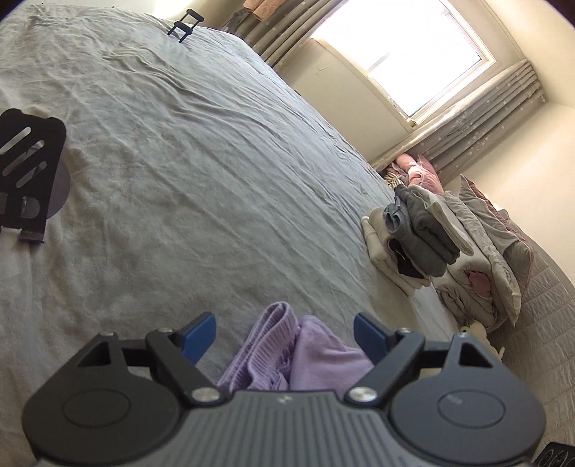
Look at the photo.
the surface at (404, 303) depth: 55.7 cm.
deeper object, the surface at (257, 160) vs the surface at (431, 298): The surface at (431, 298).
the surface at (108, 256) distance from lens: 16.3 cm.
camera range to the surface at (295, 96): 125.3 cm.
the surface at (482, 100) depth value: 167.8 cm.
